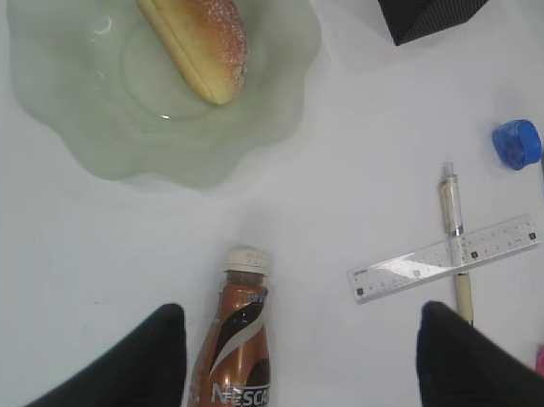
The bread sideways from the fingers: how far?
Left by 6.9cm.
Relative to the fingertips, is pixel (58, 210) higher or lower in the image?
Higher.
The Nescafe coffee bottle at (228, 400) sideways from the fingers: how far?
Left by 4.8cm.
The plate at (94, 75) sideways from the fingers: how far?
Left by 16.1cm.
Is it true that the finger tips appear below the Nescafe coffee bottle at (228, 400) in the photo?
No.
